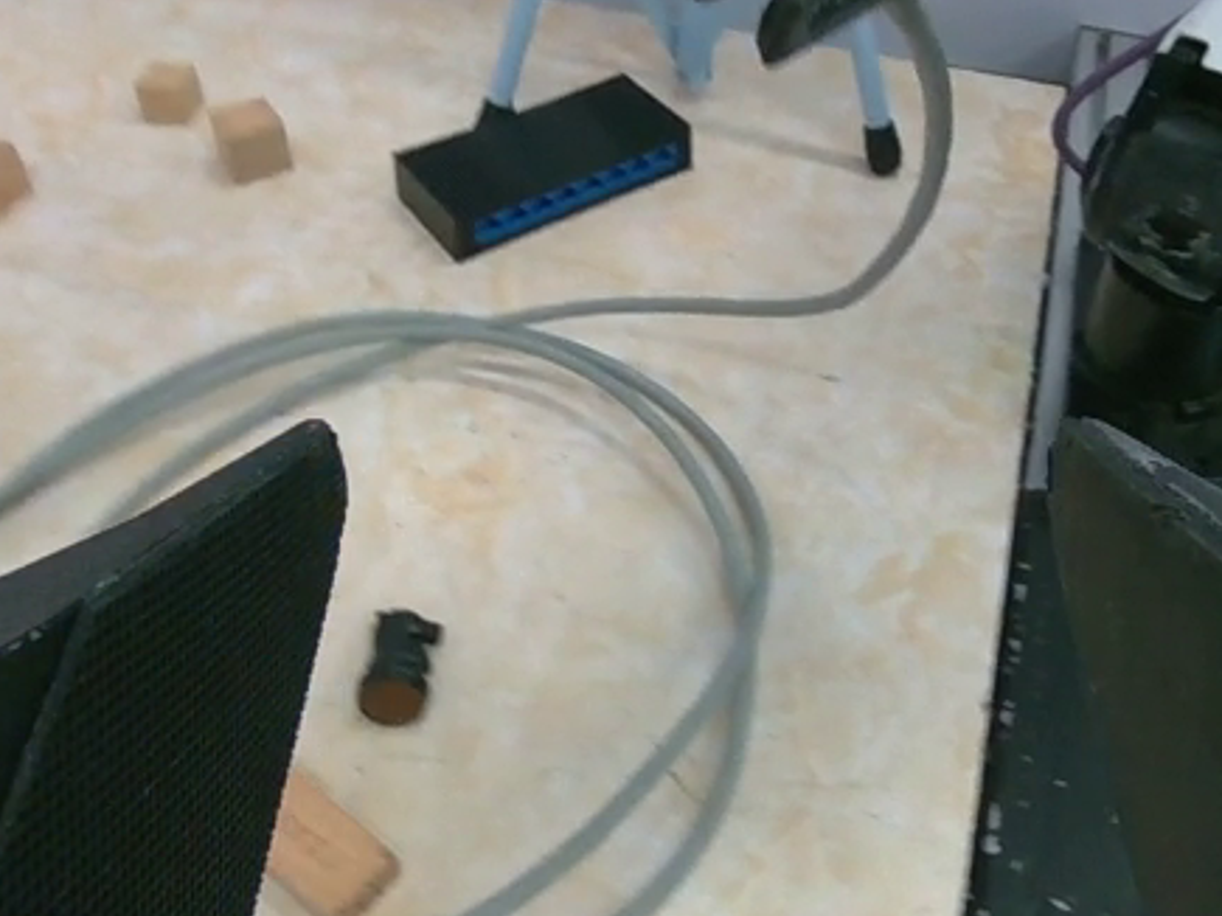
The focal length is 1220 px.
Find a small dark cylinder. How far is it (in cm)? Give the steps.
Position in the image: (397, 661)
Endpoints: (384, 727), (412, 612)
Span in the image = √((412 - 384)² + (727 - 612)²) = 118 px
Real span ≈ 3.9 cm
Depth = focal length × real span / span in the image = 1220 × 3.9 / 118 = 40.3 cm
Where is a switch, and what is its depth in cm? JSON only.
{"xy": [549, 167], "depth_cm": 61.3}
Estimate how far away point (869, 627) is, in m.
0.440
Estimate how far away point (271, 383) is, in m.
0.525
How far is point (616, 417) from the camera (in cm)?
51.6
